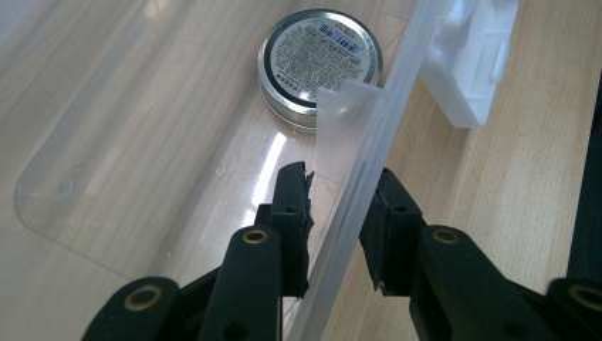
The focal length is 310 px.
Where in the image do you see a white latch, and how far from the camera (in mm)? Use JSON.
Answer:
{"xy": [472, 64], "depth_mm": 126}

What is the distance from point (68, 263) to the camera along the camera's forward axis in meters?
0.168

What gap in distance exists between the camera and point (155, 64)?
0.655ft

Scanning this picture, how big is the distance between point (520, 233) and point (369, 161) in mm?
132

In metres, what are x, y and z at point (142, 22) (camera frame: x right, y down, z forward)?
(-0.109, -0.102, 0.210)

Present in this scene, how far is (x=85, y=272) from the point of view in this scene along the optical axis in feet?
0.545

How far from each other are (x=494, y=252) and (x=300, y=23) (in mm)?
162

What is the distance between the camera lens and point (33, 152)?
0.187 m

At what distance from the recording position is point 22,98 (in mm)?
197

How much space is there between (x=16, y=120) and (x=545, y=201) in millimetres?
318

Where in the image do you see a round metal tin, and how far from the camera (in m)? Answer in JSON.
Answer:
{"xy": [320, 57], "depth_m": 0.166}

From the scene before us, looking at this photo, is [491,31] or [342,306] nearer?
[491,31]

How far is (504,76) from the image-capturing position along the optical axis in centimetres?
18.8

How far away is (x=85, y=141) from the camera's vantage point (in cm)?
18.7

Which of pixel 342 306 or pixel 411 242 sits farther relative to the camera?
pixel 342 306

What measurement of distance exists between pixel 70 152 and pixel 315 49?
0.523 feet

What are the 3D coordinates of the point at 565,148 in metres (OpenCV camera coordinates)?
(0.150, -0.013, 0.174)

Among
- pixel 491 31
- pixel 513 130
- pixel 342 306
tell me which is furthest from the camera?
pixel 513 130

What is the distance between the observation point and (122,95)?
19.5 centimetres
